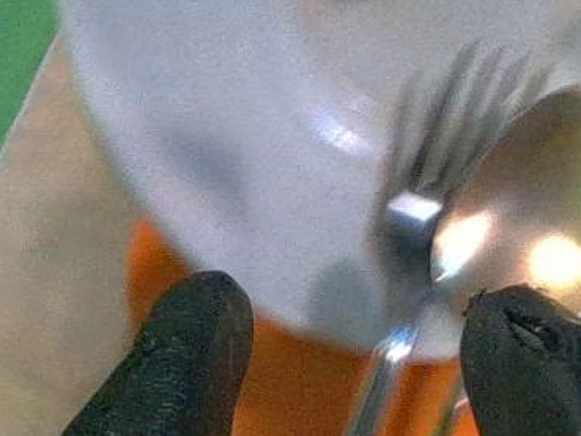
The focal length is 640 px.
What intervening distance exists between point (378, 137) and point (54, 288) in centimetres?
13.5

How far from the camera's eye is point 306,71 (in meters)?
0.188

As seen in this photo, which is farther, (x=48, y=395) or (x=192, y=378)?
(x=48, y=395)

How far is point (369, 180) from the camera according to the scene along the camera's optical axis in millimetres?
183

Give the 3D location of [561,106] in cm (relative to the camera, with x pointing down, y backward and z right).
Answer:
(-2.4, -13.7, 5.8)

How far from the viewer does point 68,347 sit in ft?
0.753

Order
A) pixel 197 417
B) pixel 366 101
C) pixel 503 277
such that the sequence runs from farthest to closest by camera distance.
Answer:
pixel 366 101 > pixel 503 277 > pixel 197 417

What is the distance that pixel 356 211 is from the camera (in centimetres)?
17.7

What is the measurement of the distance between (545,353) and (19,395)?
211mm

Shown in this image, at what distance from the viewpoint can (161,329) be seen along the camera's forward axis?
0.251ft

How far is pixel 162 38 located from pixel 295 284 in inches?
2.86

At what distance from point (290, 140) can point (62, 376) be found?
12.1 cm

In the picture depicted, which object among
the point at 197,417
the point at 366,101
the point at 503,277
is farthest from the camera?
the point at 366,101

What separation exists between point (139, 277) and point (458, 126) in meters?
0.124

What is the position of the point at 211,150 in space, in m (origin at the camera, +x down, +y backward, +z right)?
(-0.018, -0.172, -0.021)

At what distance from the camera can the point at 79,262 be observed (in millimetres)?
239

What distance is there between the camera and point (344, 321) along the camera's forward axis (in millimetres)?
153

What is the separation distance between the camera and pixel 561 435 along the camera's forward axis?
66 millimetres

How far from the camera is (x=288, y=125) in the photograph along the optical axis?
184 millimetres

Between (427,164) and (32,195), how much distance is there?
0.176 metres

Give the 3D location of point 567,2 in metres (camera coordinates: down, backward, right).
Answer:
(-0.055, -0.165, 0.071)

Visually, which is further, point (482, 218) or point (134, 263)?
point (134, 263)
